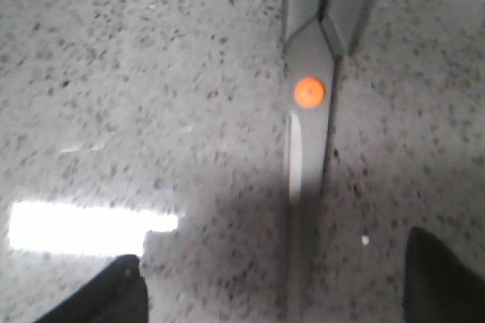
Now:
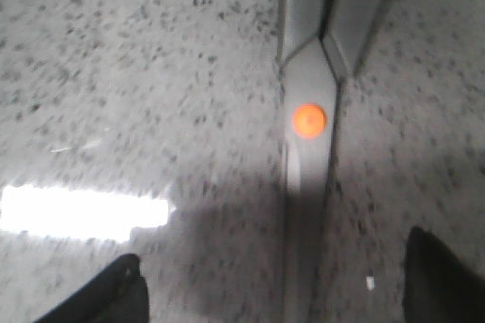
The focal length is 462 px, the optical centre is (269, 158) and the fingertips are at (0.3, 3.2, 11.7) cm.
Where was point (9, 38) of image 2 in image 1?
[43, 21]
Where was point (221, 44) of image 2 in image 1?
[231, 27]
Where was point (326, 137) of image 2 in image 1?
[324, 107]
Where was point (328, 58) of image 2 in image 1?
[326, 38]
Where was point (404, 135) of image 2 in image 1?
[394, 107]
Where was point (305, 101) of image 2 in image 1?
[306, 75]
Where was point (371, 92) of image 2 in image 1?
[365, 68]
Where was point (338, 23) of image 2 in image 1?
[335, 6]
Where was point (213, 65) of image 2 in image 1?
[224, 45]
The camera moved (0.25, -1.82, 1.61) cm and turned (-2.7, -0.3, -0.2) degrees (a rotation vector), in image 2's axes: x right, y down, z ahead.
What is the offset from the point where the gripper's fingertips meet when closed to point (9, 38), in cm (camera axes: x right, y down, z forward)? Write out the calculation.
In image 1: (43, 21)
Lens distortion: small
Corrected for the turn = (43, 21) rotated by (2.7, 0.3, 0.2) degrees = (43, -3)
Shift in y = -3 - 38 = -41 px
Pixels from centre = -3 - 158 = -161 px
Depth = (focal length × move down - pixels from centre × move ahead) / shift = (462 × (-1.82) - (-161) × 1.61) / (-41) = (-840.84 - (-259.21)) / (-41) = -581.63 / (-41) = 14.2 cm
Right of the camera = (x - centre x) × depth / focal length = (9 - 269) × 14.2 / 462 = -8.0 cm
Down from the camera = (y - centre y) × depth / focal length = (38 - 158) × 14.2 / 462 = -3.7 cm
Offset = (right, down, depth) - fingertips = (-8.0, -3.7, 14.2) - (0.3, 3.2, 11.7) = (-8.3, -6.9, 2.5) cm
Would closing now pinch that exact spot? no
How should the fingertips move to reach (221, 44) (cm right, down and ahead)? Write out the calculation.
In image 1: (231, 27)
Lens distortion: small
Corrected for the turn = (231, 27) rotated by (2.7, 0.3, 0.2) degrees = (233, 3)
Shift in y = 3 - 44 = -41 px
Pixels from centre = 3 - 158 = -155 px
Depth = (focal length × move down - pixels from centre × move ahead) / shift = (462 × (-1.82) - (-155) × 1.61) / (-41) = (-840.84 - (-249.55)) / (-41) = -591.29 / (-41) = 14.4 cm
Right of the camera = (x - centre x) × depth / focal length = (221 - 269) × 14.4 / 462 = -1.5 cm
Down from the camera = (y - centre y) × depth / focal length = (44 - 158) × 14.4 / 462 = -3.6 cm
Offset = (right, down, depth) - fingertips = (-1.5, -3.6, 14.4) - (0.3, 3.2, 11.7) = (-1.8, -6.8, 2.7) cm
Would closing now pinch that exact spot? no
